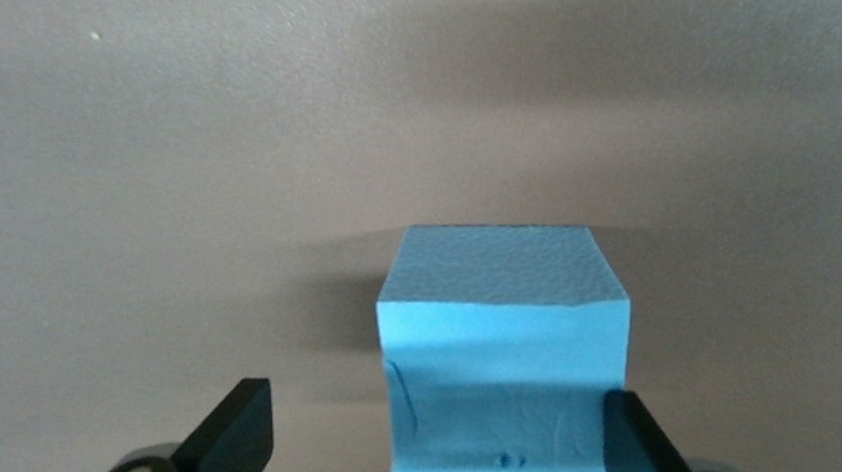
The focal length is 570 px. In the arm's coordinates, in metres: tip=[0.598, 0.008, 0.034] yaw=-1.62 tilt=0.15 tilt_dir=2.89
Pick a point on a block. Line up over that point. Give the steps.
Block: at (499, 372)
Where the gripper would land: (439, 417)
Gap right in the image ≈ 0.017 m
Gap up in the image ≈ 0.024 m
Image right, in the arm's axes = (cos(yaw), sin(yaw)) = (cos(-1.62), sin(-1.62)) = (-0.049, -0.999)
Image up, in the arm's axes = (-sin(yaw), cos(yaw)) = (0.999, -0.049)
Move = gap right × image right + gap up × image up = 0.017 × (-0.049, -0.999) + 0.024 × (0.999, -0.049) = (0.023, -0.018) m
Target = tip + move = (0.598, 0.008) + (0.023, -0.018) = (0.621, -0.010) m
Distance to move = √(0.023² + (-0.018)²) = 0.029 m
Lined up already (within 0.02 m)? 0.029 ≥ 0.02, so no
